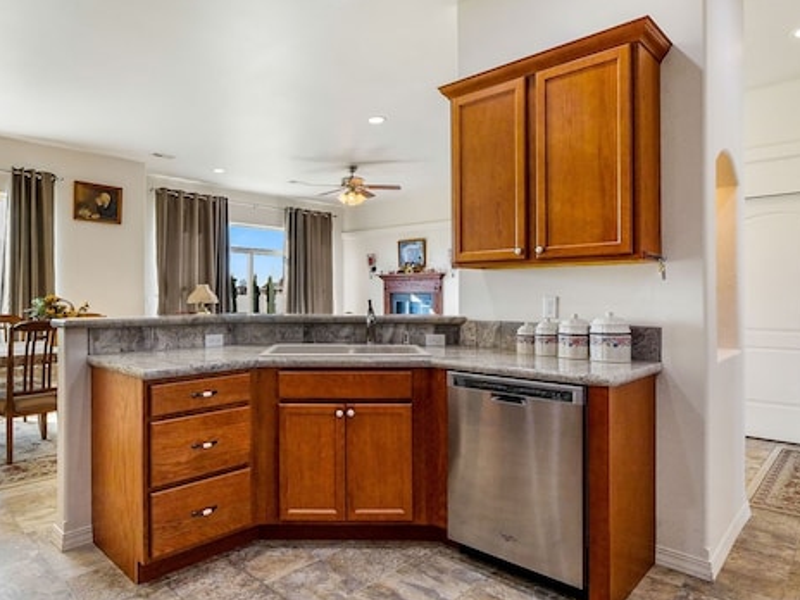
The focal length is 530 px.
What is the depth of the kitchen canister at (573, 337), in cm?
237.5
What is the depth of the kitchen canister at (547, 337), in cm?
250.3
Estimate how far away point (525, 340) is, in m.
2.582
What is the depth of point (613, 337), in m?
2.279
